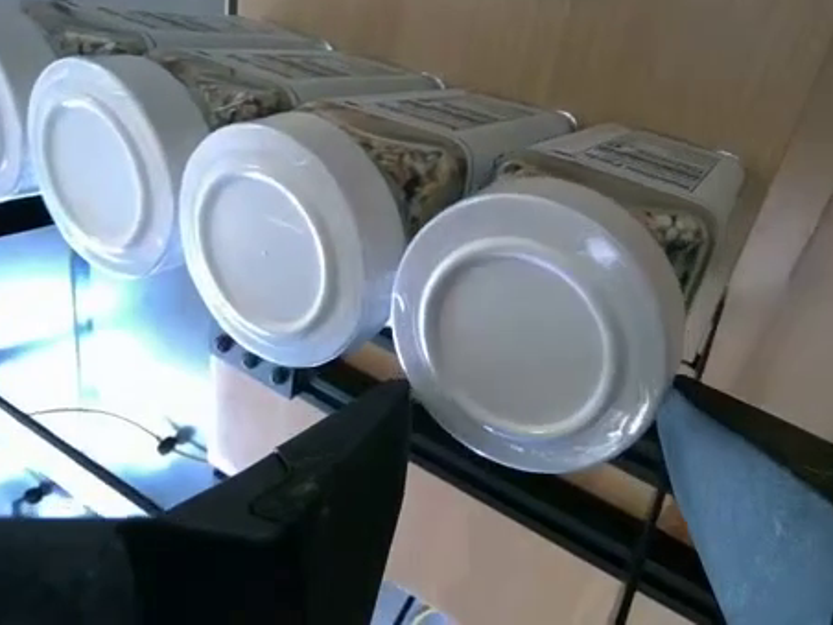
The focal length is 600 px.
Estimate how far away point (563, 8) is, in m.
0.170
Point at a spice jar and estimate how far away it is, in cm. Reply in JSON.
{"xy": [126, 109], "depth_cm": 10.9}
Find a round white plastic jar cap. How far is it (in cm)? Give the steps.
Pixel: (540, 308)
Opposite edges: (406, 256), (665, 386)
Apparent size = sqrt((665 - 406)^2 + (386 - 256)^2) = 290 px
Physical size ≈ 4.4 cm
Distance from the camera = focal length * physical size / apparent size = 600 * 4.4 / 290 = 9.1 cm
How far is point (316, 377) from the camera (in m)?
0.309
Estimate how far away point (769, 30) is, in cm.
15.0
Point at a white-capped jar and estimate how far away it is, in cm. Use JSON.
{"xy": [319, 181], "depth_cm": 9.6}
